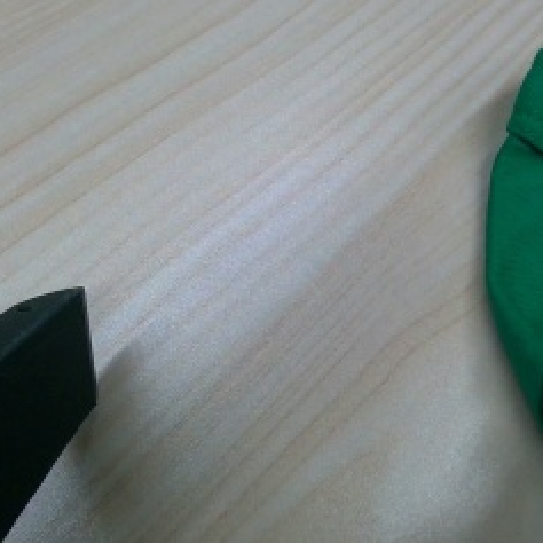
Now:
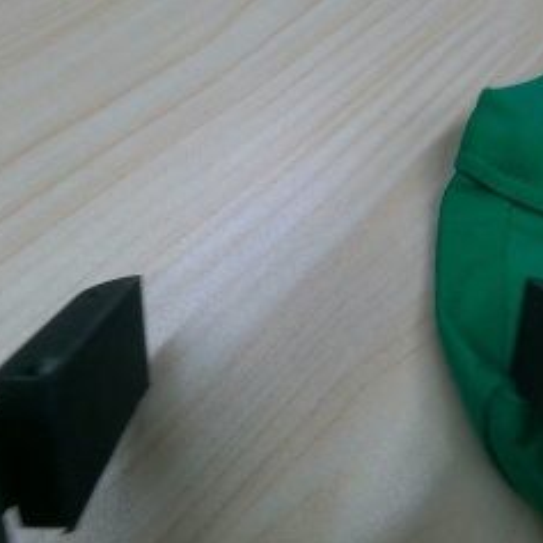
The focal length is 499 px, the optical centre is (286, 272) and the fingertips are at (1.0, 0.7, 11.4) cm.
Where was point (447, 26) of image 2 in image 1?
out of view
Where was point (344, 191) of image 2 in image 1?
[391, 154]
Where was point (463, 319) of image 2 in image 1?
[515, 287]
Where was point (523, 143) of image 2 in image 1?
out of view
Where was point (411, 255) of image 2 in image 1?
[461, 219]
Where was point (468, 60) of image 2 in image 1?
[518, 24]
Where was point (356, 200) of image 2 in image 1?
[403, 163]
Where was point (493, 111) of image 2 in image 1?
out of view
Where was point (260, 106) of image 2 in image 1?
[302, 69]
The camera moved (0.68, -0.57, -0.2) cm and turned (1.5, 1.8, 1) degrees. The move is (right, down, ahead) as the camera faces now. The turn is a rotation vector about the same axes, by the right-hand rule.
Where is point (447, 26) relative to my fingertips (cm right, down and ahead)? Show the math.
Match in image 1: out of view, so can't triangulate
Depth by eye ≈ 16.1 cm
Right of the camera = (x - centre x) · depth / focal length = (447 - 286) · 16.1 / 499 = 5.2 cm
Down from the camera = (y - centre y) · depth / focal length = (26 - 272) · 16.1 / 499 = -7.9 cm
From the fingertips = (right, down, depth) - fingertips = (5.2, -7.9, 16.1) - (1.0, 0.7, 11.4) = (4.2, -8.6, 4.7) cm
Would the fingertips close on that exact spot? no
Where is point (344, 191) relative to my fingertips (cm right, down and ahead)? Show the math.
Match in image 1: (391, 154)
Lens distortion: small
With the camera's turn undone = (391, 154) rotated by (-1.5, -1.8, -1) degrees = (372, 167)
Parallax in x = 372 - 344 = 28 px
Pixels from centre = 372 - 286 = 86 px
Depth = (focal length · move right - pixels from centre · move ahead) / parallax = (499 · 0.68 - 86 · (-0.2)) / 28 = (339.32 - (-17.2)) / 28 = 356.52 / 28 = 12.7 cm
Right of the camera = (x - centre x) · depth / focal length = (344 - 286) · 12.7 / 499 = 1.5 cm
Down from the camera = (y - centre y) · depth / focal length = (191 - 272) · 12.7 / 499 = -2.1 cm
From the fingertips = (right, down, depth) - fingertips = (1.5, -2.1, 12.7) - (1.0, 0.7, 11.4) = (0.5, -2.8, 1.3) cm
Would the fingertips close on that exact spot? no
